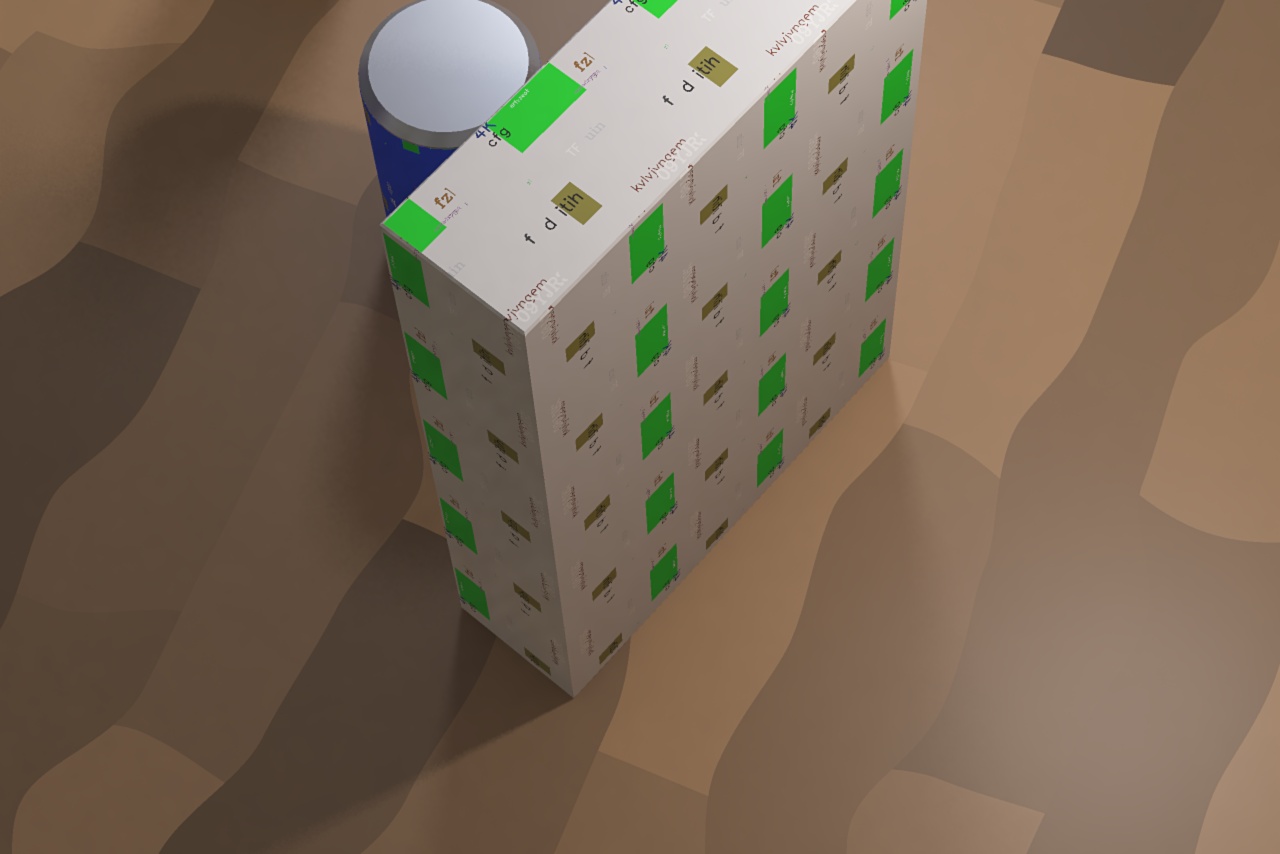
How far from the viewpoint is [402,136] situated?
40.99 inches

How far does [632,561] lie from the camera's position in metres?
1.03

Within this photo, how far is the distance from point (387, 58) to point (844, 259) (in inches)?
7.23

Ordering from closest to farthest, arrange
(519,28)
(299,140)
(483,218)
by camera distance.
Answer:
(483,218)
(519,28)
(299,140)

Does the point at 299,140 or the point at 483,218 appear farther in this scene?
the point at 299,140

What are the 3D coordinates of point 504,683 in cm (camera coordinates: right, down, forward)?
(-5.0, 9.5, 107.5)

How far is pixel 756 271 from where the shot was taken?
941 millimetres

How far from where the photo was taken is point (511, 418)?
879 mm

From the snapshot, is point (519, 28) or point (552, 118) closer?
point (552, 118)

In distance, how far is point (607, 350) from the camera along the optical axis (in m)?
0.88

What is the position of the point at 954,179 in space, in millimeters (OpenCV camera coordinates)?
(126, -99, 1164)

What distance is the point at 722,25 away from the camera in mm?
859

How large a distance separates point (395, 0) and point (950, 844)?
0.42 meters

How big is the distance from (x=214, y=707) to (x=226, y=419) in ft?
0.39

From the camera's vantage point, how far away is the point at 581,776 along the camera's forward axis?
3.472 feet

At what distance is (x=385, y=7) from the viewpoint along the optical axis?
1.21m

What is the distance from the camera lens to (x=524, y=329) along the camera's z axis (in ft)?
2.68

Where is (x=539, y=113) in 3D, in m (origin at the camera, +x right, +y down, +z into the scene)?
(-0.029, -0.091, 0.848)

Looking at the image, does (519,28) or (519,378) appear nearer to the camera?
(519,378)

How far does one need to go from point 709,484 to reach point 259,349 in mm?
205

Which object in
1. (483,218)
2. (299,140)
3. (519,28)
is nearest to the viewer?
(483,218)

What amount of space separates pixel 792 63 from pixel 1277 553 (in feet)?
1.12

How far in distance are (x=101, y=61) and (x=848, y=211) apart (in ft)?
1.23
